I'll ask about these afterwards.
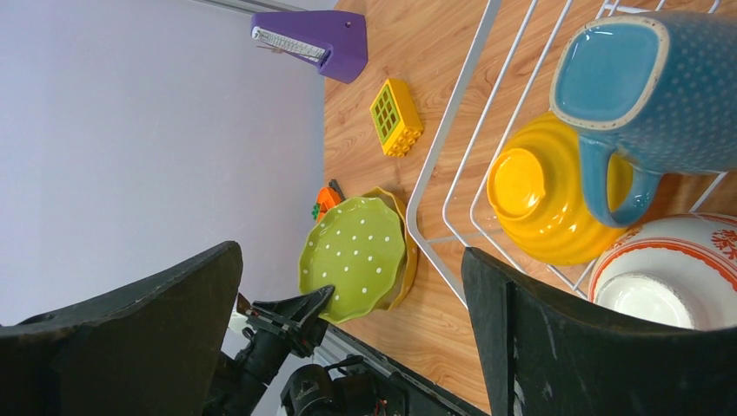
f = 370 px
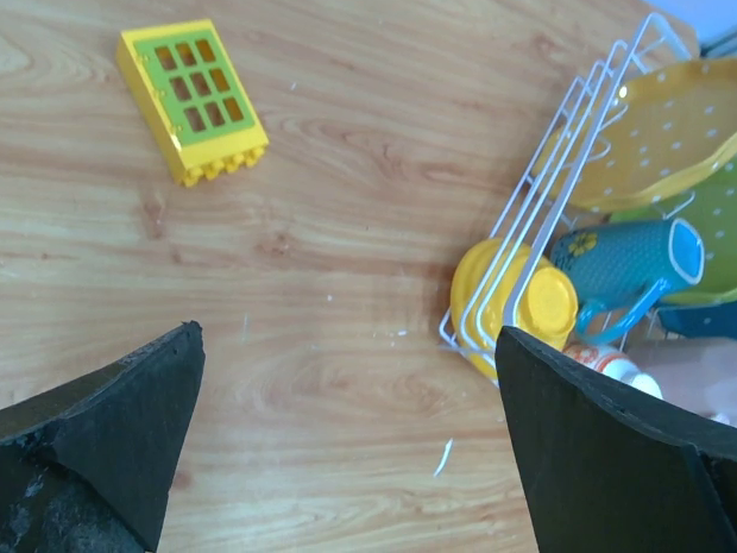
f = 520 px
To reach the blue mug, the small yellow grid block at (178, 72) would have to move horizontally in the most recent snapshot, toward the right.
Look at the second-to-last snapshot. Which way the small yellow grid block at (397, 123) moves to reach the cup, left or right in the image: right.
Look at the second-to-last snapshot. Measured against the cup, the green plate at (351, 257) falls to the left in the image.
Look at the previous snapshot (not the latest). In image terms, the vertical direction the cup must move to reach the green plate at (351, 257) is down.
